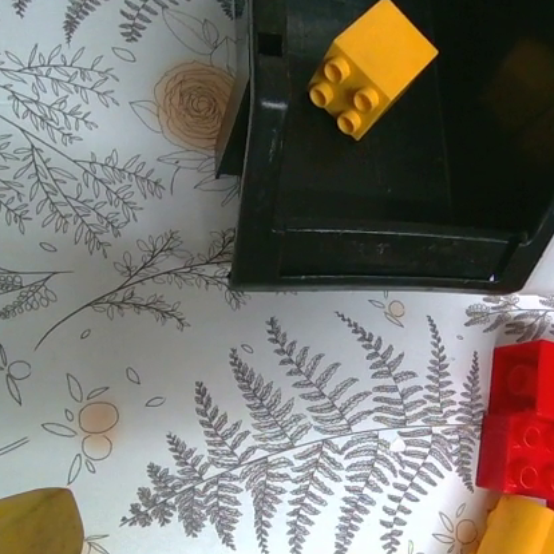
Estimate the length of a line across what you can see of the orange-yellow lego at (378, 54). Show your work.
True size ≈ 4.8 cm
Opposite edges: (328, 110), (409, 21)
Size in the image = √((409 − 328)² + (110 − 21)²) = 120 px
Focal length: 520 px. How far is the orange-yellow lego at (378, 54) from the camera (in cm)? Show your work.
Depth = focal length × true size / size in the image = 520 × 4.8 / 120 = 20.8 cm
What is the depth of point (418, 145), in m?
0.243
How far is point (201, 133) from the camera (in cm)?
21.1
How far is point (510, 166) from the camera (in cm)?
20.7
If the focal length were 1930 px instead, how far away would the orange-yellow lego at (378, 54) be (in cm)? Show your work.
Depth = focal length × true size / size in the image = 1930 × 4.8 / 120 = 77.2 cm
